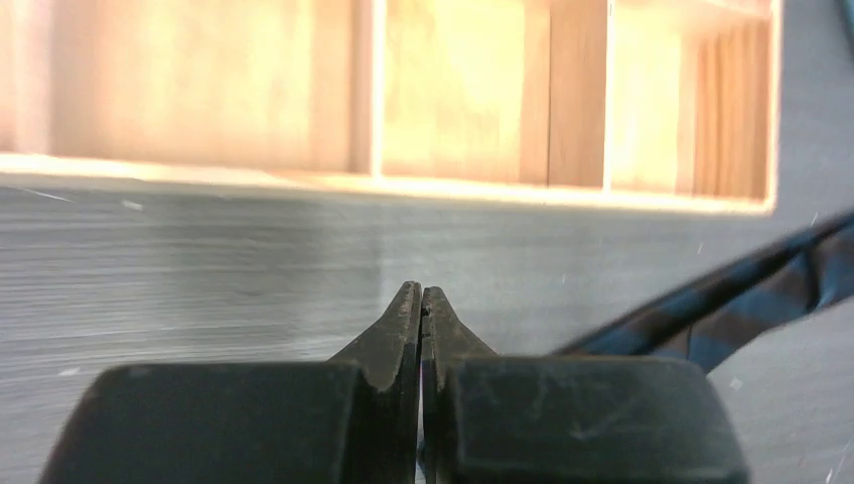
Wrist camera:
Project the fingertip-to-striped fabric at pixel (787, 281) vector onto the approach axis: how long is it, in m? 0.086 m
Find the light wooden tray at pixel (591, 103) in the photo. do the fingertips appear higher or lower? lower
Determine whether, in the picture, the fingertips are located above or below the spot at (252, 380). above
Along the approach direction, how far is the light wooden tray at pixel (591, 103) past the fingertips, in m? 0.106 m
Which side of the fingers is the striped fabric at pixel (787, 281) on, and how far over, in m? right: 0.247 m
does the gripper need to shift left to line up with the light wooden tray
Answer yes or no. no
